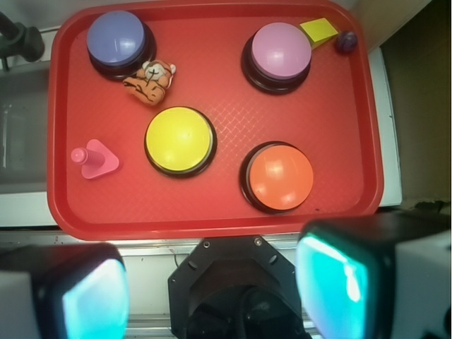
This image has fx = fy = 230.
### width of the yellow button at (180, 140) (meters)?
It measures about 0.081 meters.

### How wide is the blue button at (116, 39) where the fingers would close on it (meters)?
Roughly 0.081 meters.

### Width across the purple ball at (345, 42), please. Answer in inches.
About 1.1 inches.

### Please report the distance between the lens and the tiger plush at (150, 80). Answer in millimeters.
Roughly 273 millimeters.

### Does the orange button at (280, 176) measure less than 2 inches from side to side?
No

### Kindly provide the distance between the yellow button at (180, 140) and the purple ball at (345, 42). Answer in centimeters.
Around 25.0 centimeters, point to point.

